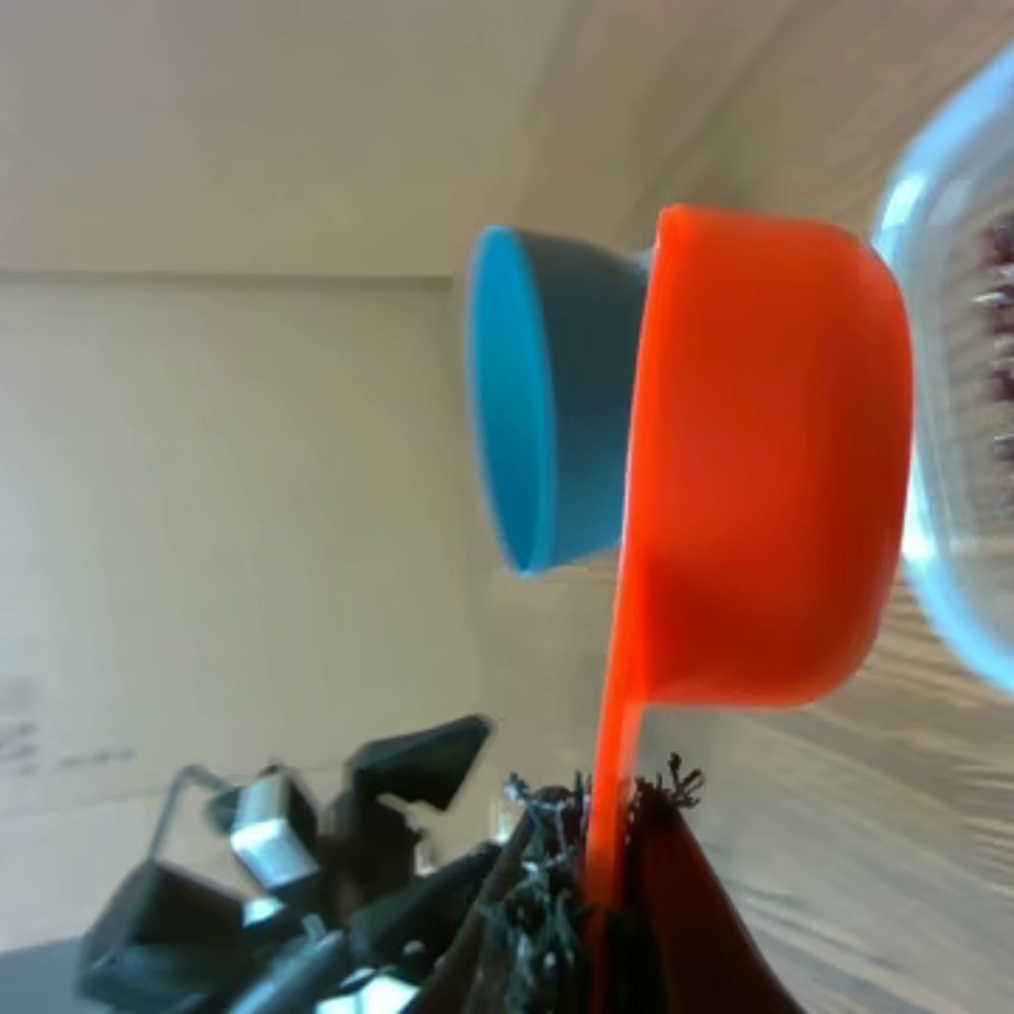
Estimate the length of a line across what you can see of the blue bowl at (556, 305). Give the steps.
Physical size ≈ 16.2 cm
Edge pixels: (527, 573), (562, 240)
Size in pixels = √((562 − 527)² + (573 − 240)²) = 335 px
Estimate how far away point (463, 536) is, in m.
1.210
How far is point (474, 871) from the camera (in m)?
0.461
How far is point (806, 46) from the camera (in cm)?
35.1
